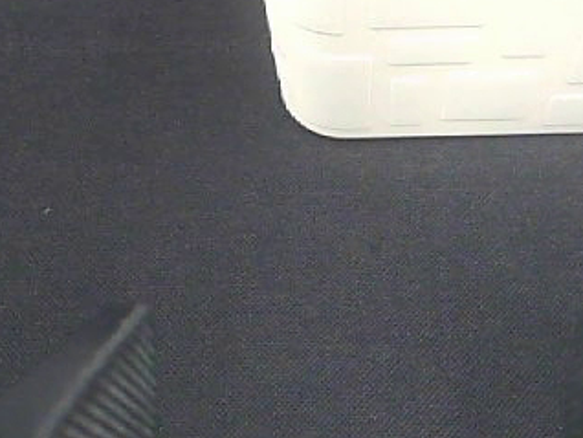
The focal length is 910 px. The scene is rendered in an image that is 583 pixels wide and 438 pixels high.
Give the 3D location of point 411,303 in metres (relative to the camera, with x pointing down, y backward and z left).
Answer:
(0.036, -0.394, -0.051)

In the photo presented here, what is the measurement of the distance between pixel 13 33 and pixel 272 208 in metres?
0.178

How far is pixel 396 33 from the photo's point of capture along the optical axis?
0.366m

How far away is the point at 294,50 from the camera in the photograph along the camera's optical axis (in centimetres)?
39.1

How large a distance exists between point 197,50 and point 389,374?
8.01 inches

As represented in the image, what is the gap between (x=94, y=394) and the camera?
0.351 feet

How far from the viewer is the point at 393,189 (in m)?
0.426

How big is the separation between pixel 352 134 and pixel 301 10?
0.296ft

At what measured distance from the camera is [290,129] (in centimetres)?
44.9

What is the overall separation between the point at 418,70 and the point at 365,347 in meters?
0.119

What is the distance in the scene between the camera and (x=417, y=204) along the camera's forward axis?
0.421 m

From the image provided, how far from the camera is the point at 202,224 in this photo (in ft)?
1.377

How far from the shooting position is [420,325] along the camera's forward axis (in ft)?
1.274

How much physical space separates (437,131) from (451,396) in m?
0.128

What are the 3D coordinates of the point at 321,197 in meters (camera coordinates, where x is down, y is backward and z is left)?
(-0.010, -0.426, -0.014)

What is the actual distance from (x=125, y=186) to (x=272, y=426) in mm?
135

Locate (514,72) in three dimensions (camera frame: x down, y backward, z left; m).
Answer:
(-0.064, -0.390, -0.097)

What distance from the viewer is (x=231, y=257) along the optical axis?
0.410m
